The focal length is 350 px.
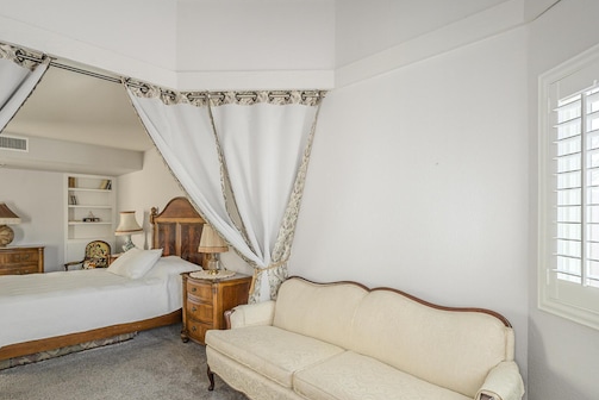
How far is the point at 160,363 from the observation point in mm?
2972

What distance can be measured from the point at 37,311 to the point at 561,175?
3.80m

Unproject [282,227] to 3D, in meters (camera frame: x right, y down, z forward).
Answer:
(-0.15, 0.25, 3.00)

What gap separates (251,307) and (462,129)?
77.2 inches

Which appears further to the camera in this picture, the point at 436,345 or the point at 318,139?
the point at 318,139

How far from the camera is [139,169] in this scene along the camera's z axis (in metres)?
5.65

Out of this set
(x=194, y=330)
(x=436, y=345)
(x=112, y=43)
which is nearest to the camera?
(x=436, y=345)

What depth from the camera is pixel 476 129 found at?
2.14m

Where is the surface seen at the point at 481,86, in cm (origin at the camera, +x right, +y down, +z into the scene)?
(105, -66, 215)

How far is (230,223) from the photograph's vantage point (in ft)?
9.43

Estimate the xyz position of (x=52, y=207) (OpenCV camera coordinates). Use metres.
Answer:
(-4.20, 0.13, 5.67)

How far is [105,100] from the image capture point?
3256 millimetres

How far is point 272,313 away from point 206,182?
122 centimetres

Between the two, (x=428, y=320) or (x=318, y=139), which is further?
(x=318, y=139)

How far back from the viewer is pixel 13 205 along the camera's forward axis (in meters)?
5.29

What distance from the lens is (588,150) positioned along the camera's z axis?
1582mm

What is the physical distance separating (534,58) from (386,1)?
115cm

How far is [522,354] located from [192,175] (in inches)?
96.9

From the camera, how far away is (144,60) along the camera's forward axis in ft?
8.43

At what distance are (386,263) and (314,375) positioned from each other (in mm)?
965

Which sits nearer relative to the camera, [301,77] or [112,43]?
[112,43]

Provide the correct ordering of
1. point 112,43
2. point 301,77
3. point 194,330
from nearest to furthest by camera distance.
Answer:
1. point 112,43
2. point 301,77
3. point 194,330

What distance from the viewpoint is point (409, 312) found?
2134 millimetres
